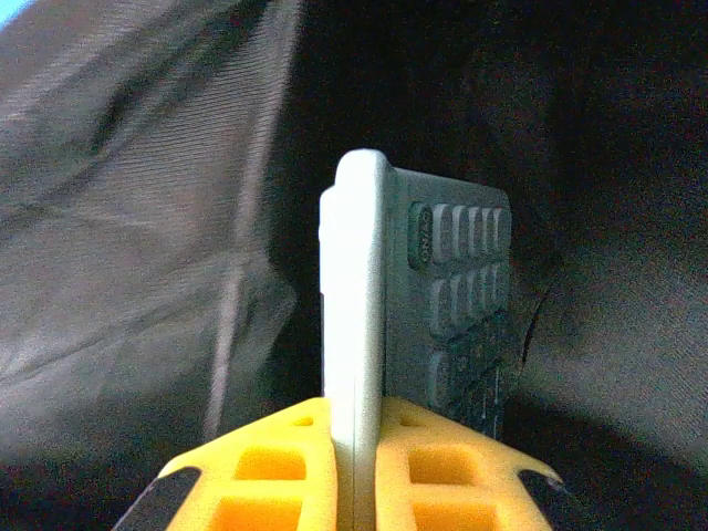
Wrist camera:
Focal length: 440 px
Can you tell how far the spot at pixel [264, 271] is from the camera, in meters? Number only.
0.113
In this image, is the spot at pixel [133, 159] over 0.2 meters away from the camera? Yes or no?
No.
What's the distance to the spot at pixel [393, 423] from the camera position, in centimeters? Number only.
7.9
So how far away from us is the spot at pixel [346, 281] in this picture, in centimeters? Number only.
6.9
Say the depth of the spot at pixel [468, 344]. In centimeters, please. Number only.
12.0
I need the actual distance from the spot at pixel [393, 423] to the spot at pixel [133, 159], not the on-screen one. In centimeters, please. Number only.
8.8
